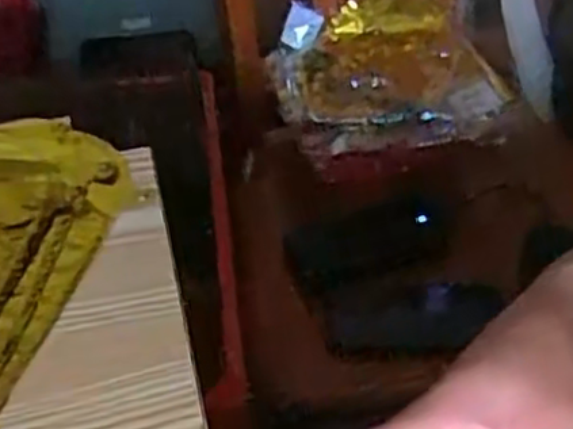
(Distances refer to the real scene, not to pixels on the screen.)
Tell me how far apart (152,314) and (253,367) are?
1.811ft

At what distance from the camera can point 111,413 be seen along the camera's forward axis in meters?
0.377

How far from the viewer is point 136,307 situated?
419 millimetres

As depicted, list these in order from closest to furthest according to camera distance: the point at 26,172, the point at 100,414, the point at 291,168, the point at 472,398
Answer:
1. the point at 472,398
2. the point at 100,414
3. the point at 26,172
4. the point at 291,168

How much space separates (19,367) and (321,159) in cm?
55.7

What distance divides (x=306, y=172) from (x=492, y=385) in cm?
63.3

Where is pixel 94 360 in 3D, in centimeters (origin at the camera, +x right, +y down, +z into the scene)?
(-8.5, 6.4, 39.8)

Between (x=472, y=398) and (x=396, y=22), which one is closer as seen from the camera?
(x=472, y=398)

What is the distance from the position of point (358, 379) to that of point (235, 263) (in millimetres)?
180

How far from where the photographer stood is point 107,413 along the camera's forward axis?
377 millimetres

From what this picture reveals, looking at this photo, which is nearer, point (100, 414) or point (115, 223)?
point (100, 414)

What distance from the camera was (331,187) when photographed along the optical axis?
0.930 metres

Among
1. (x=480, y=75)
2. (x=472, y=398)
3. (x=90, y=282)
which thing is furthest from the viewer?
(x=480, y=75)

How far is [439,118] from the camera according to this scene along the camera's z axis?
93.4 cm

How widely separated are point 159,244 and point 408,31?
677 millimetres

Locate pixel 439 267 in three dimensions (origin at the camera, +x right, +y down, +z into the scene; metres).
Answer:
(0.162, 0.056, 0.952)

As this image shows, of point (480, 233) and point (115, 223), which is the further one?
point (480, 233)

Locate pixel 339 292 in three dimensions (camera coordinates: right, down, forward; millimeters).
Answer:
(56, 83, 955)

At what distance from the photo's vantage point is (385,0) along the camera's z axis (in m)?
1.074

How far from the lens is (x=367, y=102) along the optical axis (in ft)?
3.113

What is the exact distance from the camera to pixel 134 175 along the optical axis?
486 millimetres

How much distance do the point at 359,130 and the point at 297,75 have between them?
0.113 meters

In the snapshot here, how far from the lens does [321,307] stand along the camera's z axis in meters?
0.954
